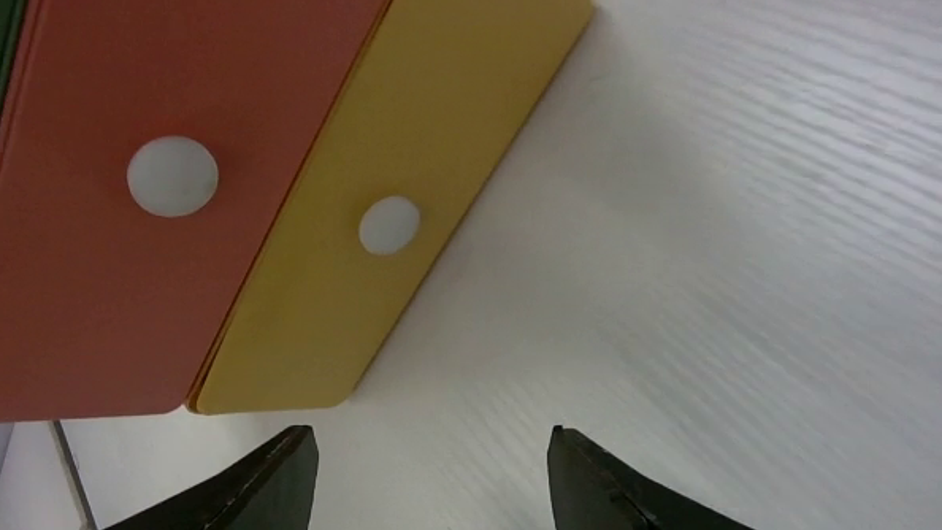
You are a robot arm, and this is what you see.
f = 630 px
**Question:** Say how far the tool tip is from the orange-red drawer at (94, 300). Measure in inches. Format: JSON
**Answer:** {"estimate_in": 3.9}

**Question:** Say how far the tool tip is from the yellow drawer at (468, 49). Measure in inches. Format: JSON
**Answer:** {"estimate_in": 4.5}

